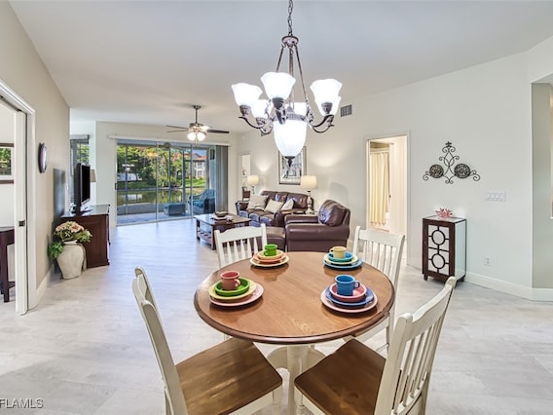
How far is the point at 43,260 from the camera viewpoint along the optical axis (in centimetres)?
385

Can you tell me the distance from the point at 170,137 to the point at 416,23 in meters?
7.57

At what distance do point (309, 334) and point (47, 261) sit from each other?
13.9ft

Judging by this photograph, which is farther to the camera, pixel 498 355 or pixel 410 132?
pixel 410 132

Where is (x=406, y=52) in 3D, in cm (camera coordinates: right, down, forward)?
(146, -174, 338)

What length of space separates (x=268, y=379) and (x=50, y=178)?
4.32 meters

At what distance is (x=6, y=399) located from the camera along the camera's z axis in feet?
6.50

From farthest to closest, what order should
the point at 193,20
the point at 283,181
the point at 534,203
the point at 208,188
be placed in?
the point at 208,188 → the point at 283,181 → the point at 534,203 → the point at 193,20

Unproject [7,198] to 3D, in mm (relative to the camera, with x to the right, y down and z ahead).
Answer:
(-3176, -109, 3732)

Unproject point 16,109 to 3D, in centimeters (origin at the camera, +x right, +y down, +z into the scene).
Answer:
(-252, -95, 306)

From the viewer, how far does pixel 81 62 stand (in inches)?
153

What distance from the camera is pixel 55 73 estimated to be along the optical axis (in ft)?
14.1

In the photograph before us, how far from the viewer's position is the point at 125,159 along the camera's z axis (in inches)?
341

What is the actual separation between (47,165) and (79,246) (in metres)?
1.15

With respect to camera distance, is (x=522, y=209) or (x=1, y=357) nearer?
(x=1, y=357)

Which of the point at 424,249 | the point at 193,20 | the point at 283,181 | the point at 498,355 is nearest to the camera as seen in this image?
the point at 498,355

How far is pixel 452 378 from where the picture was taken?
2.07 metres

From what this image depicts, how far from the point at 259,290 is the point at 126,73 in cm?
399

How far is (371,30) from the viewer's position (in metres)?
2.88

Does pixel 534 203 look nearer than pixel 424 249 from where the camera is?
Yes

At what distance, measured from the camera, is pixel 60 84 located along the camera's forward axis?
15.7 ft

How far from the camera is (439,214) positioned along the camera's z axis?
409 cm

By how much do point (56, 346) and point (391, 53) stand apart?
431cm
